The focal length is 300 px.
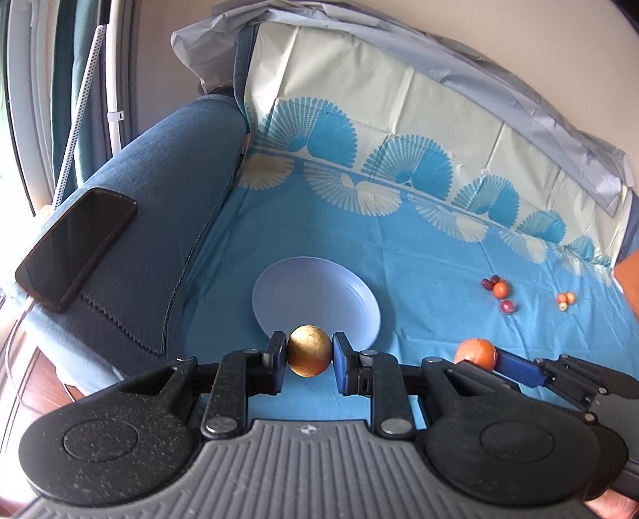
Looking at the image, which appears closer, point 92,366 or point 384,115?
point 92,366

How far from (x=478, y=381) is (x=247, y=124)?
728mm

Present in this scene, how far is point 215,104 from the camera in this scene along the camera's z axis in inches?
23.75

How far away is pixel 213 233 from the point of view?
0.517 m

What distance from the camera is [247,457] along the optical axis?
5.0 centimetres

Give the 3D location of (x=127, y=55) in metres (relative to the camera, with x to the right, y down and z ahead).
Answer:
(-0.585, -0.674, 0.627)

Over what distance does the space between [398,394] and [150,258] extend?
31.1 centimetres

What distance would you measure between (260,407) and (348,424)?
1.016 feet

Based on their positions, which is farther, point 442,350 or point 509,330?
point 509,330

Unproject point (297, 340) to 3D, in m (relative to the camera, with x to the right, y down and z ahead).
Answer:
(-0.007, 0.035, 0.139)

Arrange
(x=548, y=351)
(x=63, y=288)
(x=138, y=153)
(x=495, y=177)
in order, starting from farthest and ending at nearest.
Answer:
(x=495, y=177)
(x=548, y=351)
(x=138, y=153)
(x=63, y=288)

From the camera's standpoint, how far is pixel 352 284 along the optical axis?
1.605ft

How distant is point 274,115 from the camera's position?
0.651 meters

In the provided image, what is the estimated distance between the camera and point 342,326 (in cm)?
43.7

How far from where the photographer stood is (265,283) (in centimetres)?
44.4

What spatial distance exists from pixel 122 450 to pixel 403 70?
80.8 cm

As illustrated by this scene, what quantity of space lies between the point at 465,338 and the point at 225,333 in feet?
1.343

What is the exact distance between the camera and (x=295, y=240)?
561mm

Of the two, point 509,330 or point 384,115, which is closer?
point 509,330

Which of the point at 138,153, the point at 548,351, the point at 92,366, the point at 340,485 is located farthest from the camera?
the point at 548,351

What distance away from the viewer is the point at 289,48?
1.874ft

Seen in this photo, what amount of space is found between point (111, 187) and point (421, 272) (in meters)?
0.560

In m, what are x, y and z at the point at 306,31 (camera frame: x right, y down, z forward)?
(-0.013, -0.561, 0.547)
